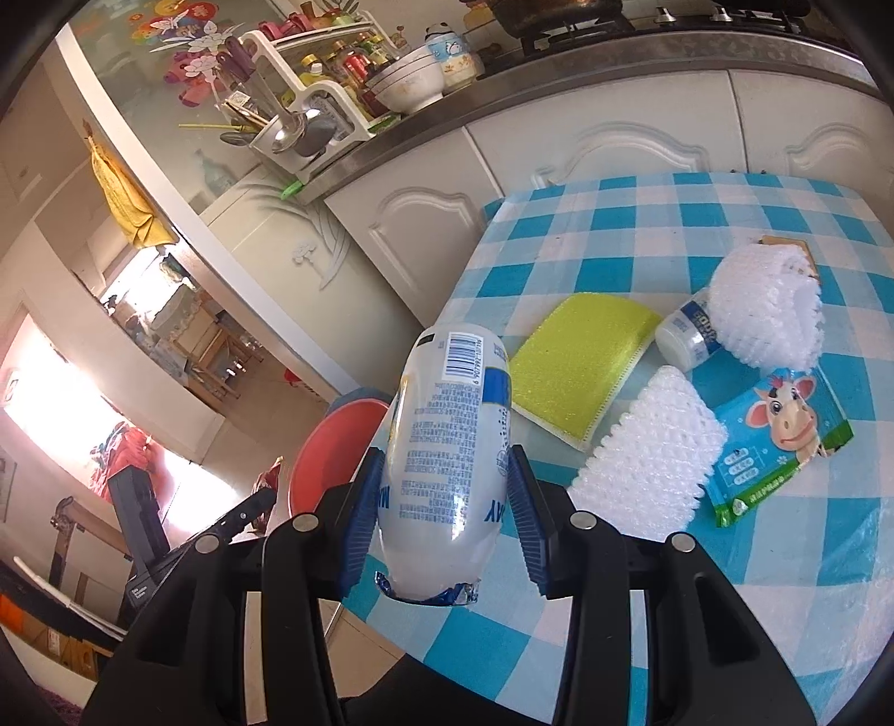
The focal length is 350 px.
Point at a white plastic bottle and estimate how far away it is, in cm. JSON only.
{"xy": [447, 447], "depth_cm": 10.1}
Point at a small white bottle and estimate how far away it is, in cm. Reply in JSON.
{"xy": [688, 335], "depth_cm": 18.1}
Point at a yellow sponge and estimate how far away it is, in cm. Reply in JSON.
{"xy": [581, 363], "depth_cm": 23.3}
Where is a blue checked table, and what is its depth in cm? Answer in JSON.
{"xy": [615, 235], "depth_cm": 33.3}
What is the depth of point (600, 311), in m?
0.252
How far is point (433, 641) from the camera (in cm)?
17.4
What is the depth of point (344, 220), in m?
0.731
